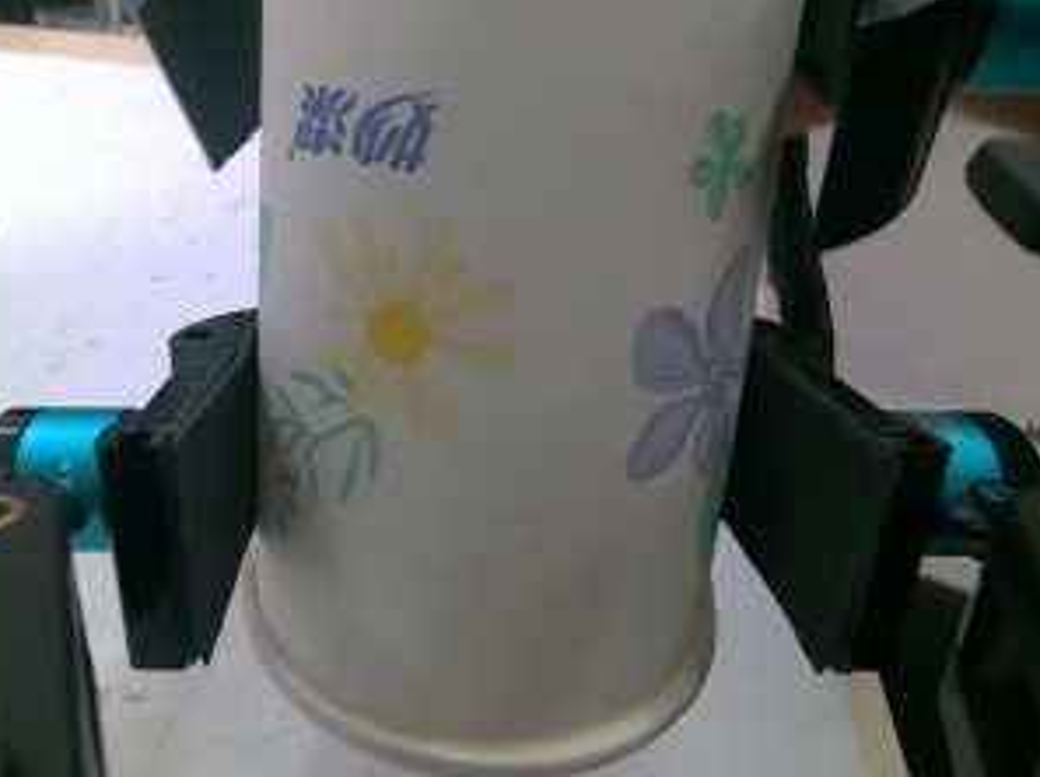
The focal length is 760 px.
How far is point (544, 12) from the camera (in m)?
0.063
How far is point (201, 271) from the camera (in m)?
0.295
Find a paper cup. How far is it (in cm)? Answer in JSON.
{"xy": [523, 85], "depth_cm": 6.5}
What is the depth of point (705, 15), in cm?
6.6
